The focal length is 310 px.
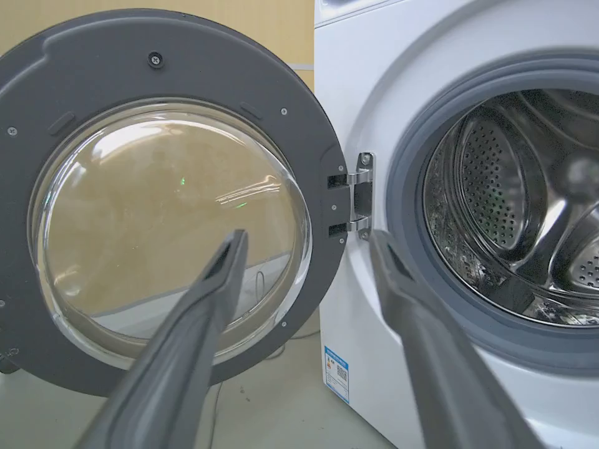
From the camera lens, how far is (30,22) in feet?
2.08

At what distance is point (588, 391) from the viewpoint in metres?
0.30

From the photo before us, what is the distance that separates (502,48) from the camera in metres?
0.29

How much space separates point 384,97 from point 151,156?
29.8 centimetres

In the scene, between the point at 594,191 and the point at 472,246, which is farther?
the point at 472,246

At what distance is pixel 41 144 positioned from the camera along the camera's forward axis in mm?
281

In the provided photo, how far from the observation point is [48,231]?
0.974ft

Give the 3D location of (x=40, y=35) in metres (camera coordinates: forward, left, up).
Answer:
(0.263, 0.231, 0.169)

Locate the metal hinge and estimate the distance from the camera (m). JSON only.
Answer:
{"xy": [360, 199], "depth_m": 0.464}

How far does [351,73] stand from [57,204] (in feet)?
1.26

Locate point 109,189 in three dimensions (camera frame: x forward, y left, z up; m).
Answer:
(0.308, 0.191, 0.035)

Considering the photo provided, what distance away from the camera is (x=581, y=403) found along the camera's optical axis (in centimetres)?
30.6

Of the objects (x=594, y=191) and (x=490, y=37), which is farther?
(x=594, y=191)

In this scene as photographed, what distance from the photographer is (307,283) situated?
1.464ft

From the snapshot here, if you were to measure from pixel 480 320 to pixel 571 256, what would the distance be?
0.37 m

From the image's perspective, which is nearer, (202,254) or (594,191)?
(202,254)

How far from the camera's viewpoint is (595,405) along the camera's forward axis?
296 millimetres

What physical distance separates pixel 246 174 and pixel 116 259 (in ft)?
0.55

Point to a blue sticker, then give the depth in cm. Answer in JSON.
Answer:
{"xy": [336, 372], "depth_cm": 63.4}
